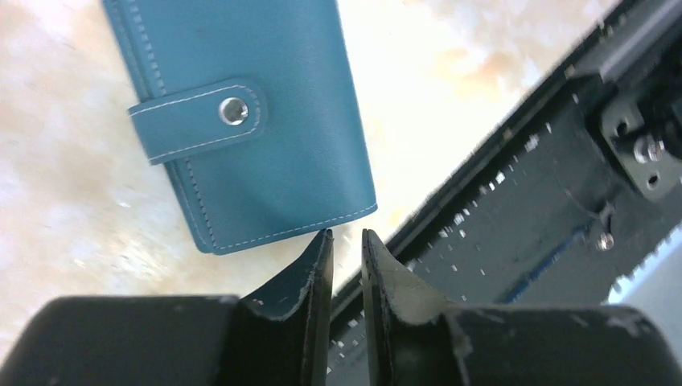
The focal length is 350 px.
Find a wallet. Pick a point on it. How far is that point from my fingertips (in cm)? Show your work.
Where the fingertips would meet: at (346, 238), depth ≈ 14.9 cm
Wallet: at (244, 116), depth ≈ 12.0 cm
Forward = object depth - fingertip depth = 12.0 - 14.9 = -2.9 cm
Right of the fingertips ≈ -3.5 cm
Down from the fingertips ≈ -4.6 cm
Total distance = √(forward² + right² + down²) = √((-2.9)² + (-3.5)² + (-4.6)²) = 6.5 cm
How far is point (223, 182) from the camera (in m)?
0.128
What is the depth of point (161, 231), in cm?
14.8
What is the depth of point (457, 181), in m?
0.177
